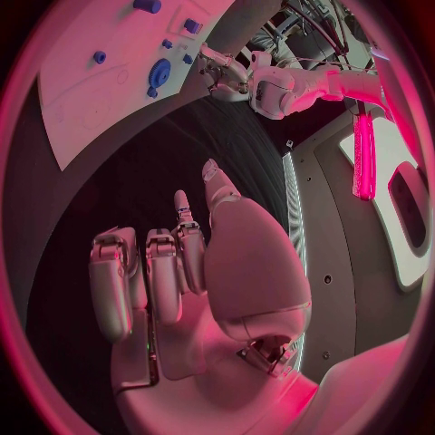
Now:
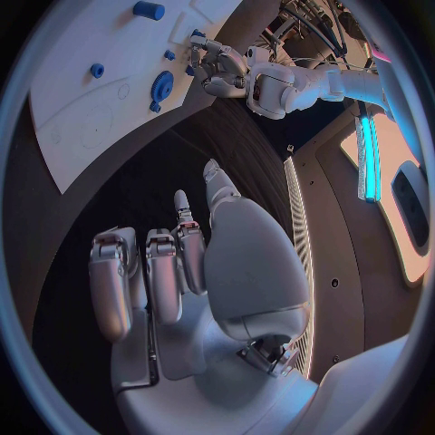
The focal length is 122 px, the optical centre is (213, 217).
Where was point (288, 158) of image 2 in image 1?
[287, 153]
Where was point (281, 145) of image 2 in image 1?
[280, 140]
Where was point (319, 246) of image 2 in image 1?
[314, 243]
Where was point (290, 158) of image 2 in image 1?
[289, 153]
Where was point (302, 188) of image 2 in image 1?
[299, 184]
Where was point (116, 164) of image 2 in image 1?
[113, 147]
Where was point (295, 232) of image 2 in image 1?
[291, 227]
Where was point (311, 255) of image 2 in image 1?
[305, 251]
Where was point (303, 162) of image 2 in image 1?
[301, 158]
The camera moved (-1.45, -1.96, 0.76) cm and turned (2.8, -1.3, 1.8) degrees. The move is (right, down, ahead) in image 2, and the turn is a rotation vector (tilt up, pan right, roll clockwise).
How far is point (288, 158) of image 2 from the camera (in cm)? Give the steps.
In image 1: (287, 153)
Lens distortion: too large to triangulate
Depth ≈ 252.6 cm
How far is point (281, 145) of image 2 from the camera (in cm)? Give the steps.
In image 1: (280, 140)
Lens distortion: too large to triangulate
Depth ≈ 241.6 cm
